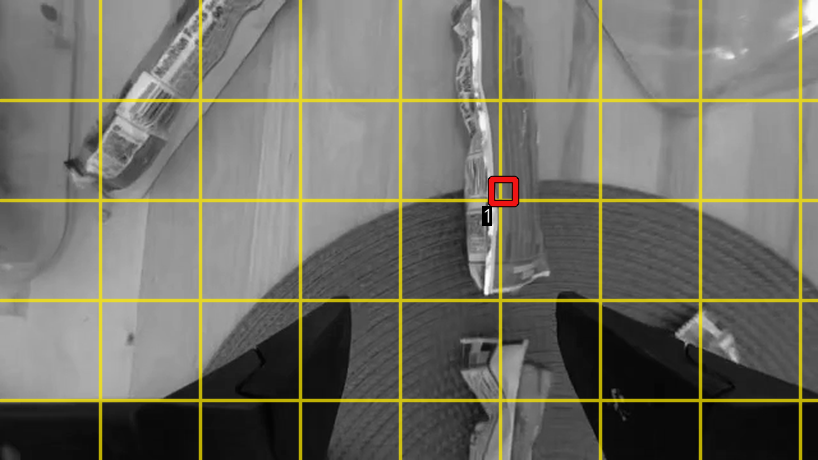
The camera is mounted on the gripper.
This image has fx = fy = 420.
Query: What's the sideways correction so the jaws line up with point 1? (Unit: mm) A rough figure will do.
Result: 27 right
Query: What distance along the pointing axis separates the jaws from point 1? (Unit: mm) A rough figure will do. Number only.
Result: 70
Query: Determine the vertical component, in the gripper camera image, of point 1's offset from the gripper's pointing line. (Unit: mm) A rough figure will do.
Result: 13 up
